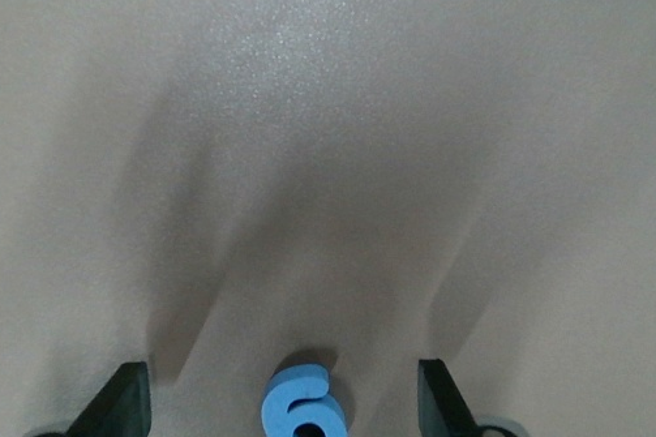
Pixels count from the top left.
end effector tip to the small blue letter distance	19 mm
